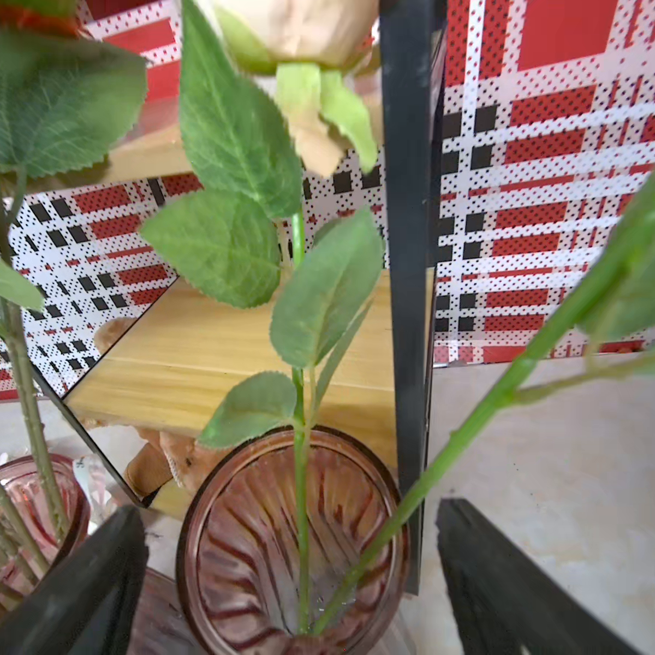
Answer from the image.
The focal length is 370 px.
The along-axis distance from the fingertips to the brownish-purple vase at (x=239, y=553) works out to 0.047 meters.
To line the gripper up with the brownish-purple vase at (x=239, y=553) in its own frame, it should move 0.024 meters to the left and 0.081 meters down.
